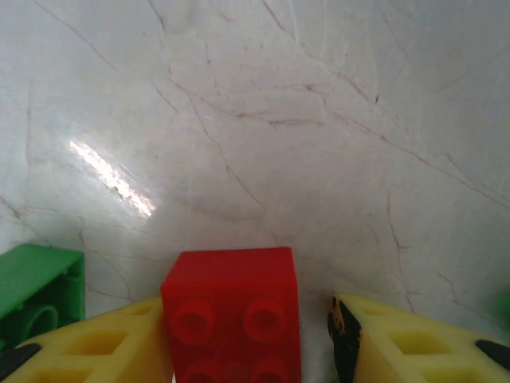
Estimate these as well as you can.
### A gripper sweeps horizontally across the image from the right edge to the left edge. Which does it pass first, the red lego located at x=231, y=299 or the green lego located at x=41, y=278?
The red lego

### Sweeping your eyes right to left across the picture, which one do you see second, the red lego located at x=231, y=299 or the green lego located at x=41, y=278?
The green lego

